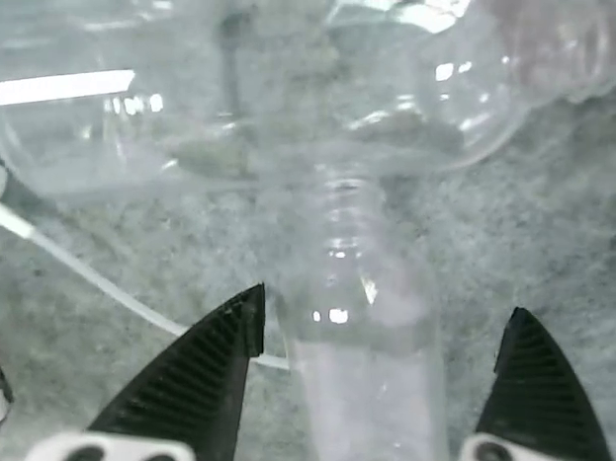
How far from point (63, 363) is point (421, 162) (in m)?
0.15

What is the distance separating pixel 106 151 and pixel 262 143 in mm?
46

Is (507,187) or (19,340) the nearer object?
(507,187)

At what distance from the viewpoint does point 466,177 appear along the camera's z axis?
120 millimetres

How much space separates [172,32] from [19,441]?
0.19m

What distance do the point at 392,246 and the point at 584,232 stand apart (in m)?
0.05

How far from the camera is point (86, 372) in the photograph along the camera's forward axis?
17.2 cm

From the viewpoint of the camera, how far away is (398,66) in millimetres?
109

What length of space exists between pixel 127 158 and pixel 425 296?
0.10 metres

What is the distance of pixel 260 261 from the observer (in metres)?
0.14

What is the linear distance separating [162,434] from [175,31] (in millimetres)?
92

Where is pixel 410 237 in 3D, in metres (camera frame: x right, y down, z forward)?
(0.030, 0.002, 0.130)

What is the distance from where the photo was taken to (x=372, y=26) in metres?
0.10

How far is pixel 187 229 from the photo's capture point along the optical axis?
0.453 feet

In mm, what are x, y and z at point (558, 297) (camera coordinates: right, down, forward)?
(75, 20, 134)

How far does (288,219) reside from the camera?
132 mm

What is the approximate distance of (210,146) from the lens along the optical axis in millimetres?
125

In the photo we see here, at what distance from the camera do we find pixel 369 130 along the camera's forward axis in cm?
11.7

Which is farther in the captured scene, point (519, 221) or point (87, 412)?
point (87, 412)

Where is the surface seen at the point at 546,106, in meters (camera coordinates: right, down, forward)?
(0.058, -0.030, 0.109)
